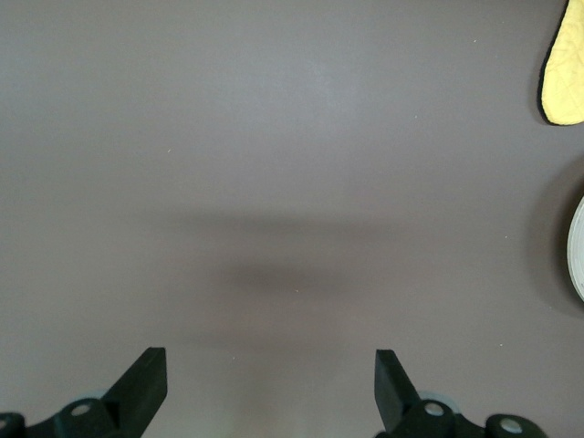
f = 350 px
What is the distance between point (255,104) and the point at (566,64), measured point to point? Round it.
0.44 meters.
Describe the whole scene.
The view is of a smooth grey surface that is mostly bare, with soft shadows and faint reflections on it. A yellow item with a dark edge is cut off at the top right, and a white item with a curved rim is cut off below it. Two black gripper fingers reach in from the bottom corners.
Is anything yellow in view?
Yes, there is a yellow item with a dark edge at the top right.
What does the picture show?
A mostly empty grey surface with two black gripper fingers at the bottom and parts of a yellow item and a white item at the right edge.
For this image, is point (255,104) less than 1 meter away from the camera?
Yes.
